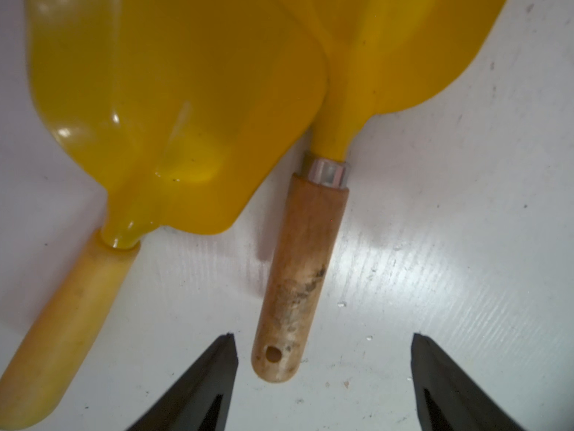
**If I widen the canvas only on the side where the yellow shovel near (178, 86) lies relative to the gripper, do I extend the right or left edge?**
left

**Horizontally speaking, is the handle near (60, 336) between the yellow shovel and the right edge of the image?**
no

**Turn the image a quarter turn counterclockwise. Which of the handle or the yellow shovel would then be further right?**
the handle

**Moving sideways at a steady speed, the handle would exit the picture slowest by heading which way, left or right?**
right

